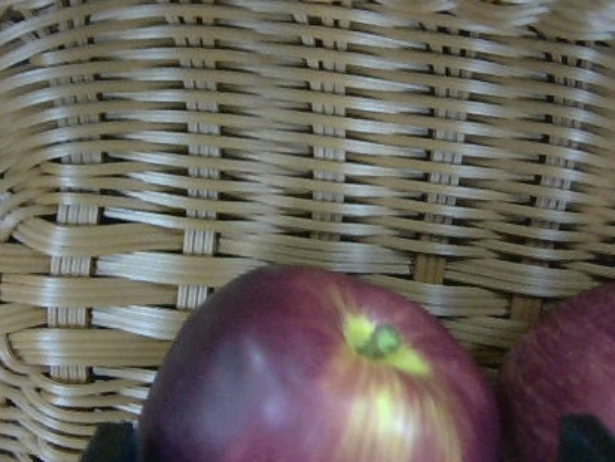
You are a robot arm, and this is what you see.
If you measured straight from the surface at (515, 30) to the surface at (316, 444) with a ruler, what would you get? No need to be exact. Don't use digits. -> Twelve centimetres.
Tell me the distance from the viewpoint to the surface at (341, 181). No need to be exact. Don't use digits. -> Nineteen centimetres.
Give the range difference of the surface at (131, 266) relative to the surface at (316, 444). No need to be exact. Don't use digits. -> Six centimetres.
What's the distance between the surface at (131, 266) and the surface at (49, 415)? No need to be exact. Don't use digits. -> Five centimetres.
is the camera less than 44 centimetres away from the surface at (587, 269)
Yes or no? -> Yes.
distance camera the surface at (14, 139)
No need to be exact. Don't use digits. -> Eighteen centimetres.
